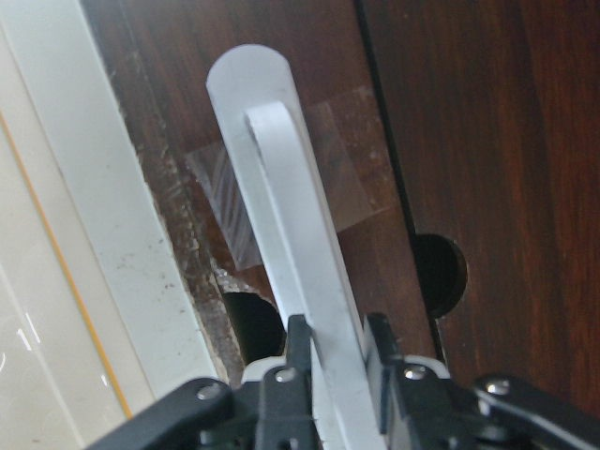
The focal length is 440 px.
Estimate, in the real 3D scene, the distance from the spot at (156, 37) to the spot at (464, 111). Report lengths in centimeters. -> Approximately 11.7 cm.
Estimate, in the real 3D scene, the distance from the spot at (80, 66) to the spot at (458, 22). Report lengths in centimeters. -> Approximately 13.9 cm.
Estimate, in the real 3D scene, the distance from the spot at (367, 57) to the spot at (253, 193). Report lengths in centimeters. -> Approximately 6.6 cm.
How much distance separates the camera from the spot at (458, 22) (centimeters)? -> 16.6 cm, roughly.
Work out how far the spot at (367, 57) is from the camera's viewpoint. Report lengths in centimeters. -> Its depth is about 16.2 cm.
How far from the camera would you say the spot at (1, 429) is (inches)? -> The spot at (1, 429) sits about 6.8 in away.
